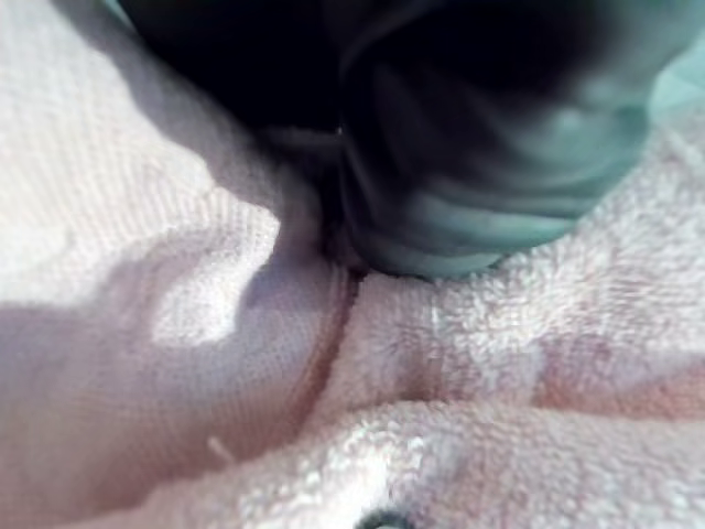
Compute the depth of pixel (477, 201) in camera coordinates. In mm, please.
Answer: Looks like 75 millimeters.
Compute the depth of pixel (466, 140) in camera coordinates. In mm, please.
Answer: Looks like 65 millimeters.
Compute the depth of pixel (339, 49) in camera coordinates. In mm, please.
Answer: Looks like 72 millimeters.
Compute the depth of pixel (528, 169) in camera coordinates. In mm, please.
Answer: Looks like 66 millimeters.
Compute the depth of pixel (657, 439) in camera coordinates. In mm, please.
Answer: Looks like 72 millimeters.
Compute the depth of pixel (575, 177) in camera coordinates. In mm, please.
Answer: Looks like 69 millimeters.
